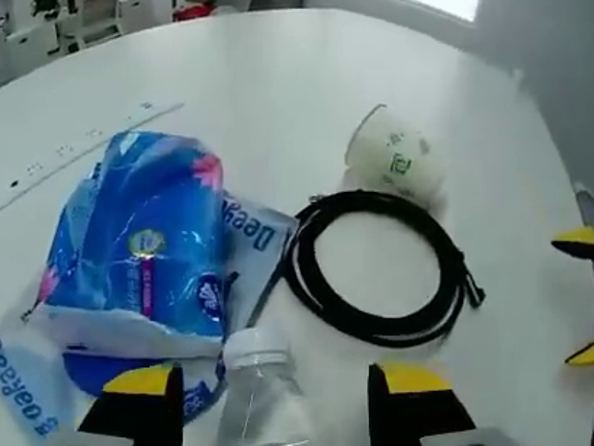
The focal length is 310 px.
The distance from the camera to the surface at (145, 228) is 17.8 centimetres.
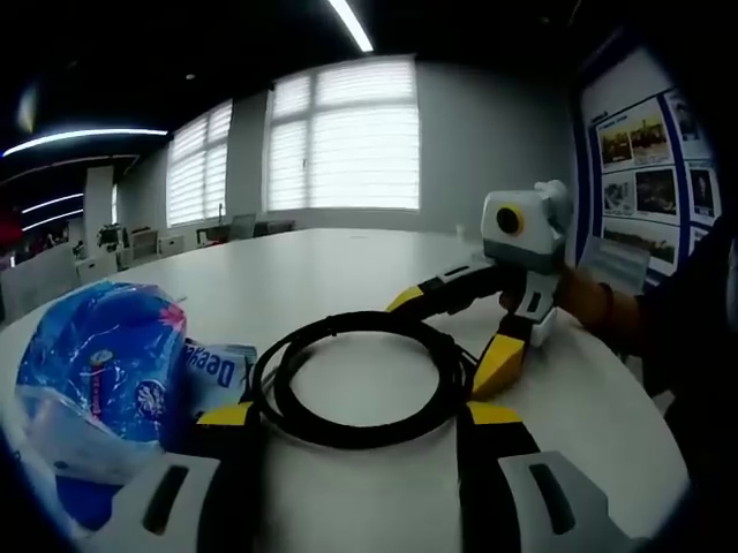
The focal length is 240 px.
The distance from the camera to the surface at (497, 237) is 18.9 centimetres.
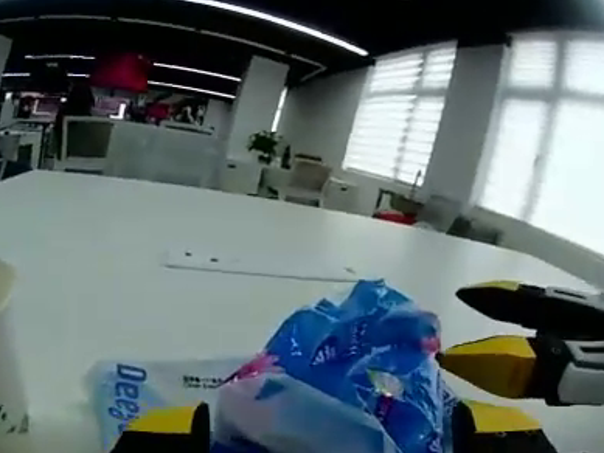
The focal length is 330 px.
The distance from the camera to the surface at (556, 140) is 194.5 centimetres.
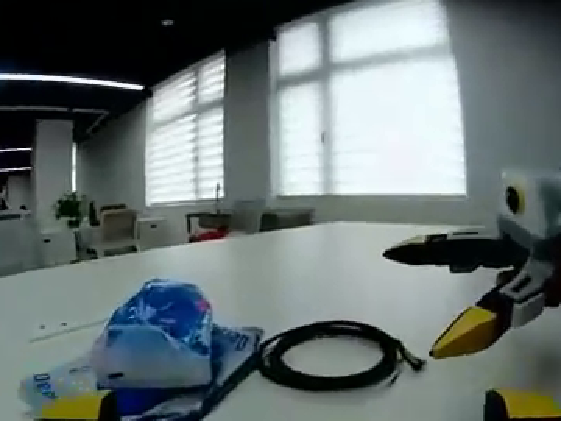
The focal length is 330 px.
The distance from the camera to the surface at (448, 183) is 221.0 centimetres.
